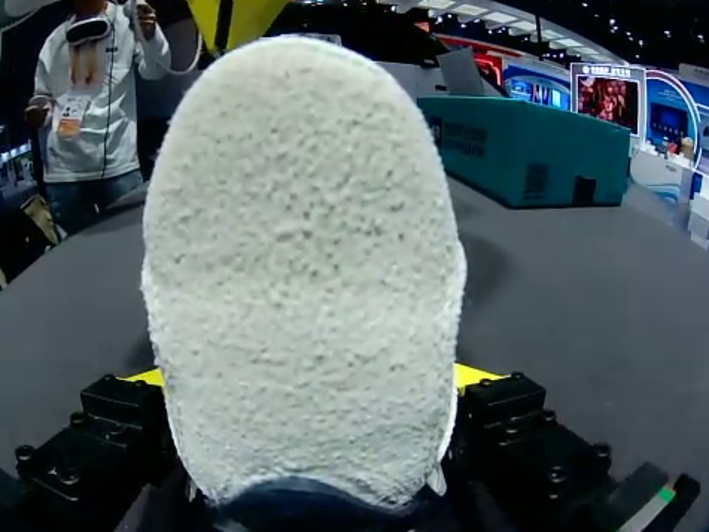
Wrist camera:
(1) Pixel (499,404) is how far from the camera? Give it in centimeters. A rough figure will do.
Solution: Close to 7 centimetres.
(2) Distance from camera: which is greater, pixel (243,368) or pixel (483,231)?
Solution: Pixel (483,231).
(3) Of pixel (496,237) and pixel (145,419), which sits deeper in the scene?
Solution: Pixel (496,237) is deeper.
(4) What's the range from the camera to pixel (125,406)? Give it in centimeters. A rough figure will do.
Solution: About 6 centimetres.
